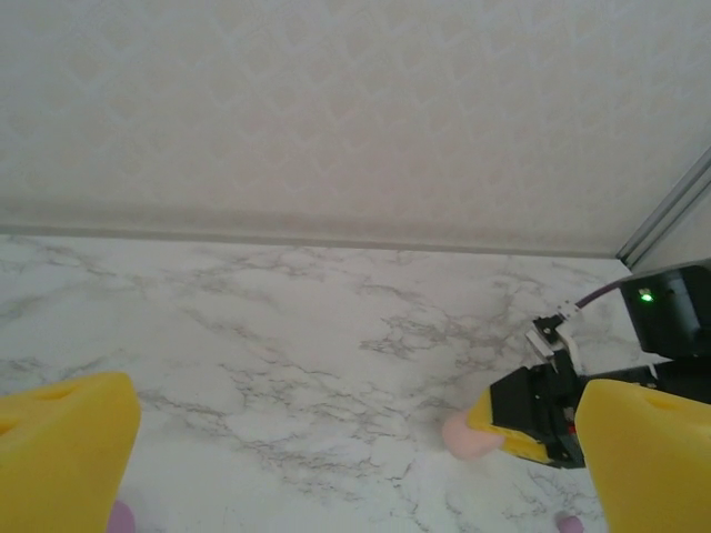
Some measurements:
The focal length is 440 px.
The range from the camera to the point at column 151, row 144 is 48.3 cm.
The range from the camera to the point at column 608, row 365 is 58.5 cm.
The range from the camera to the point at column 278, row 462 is 38.1 cm.
